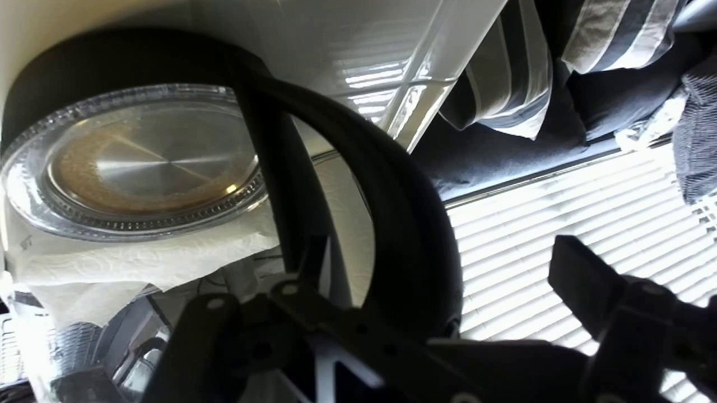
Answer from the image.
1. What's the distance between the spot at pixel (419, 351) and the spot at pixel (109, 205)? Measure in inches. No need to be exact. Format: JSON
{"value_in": 10}
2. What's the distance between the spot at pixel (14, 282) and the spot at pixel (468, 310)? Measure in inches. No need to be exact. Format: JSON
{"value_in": 45}
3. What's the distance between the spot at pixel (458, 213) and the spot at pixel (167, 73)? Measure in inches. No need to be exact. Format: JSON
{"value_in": 49}
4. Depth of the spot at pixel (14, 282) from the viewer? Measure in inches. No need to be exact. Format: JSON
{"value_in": 12}
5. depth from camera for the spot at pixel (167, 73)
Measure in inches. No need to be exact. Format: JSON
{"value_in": 8}
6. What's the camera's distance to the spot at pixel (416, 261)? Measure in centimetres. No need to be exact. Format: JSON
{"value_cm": 14}
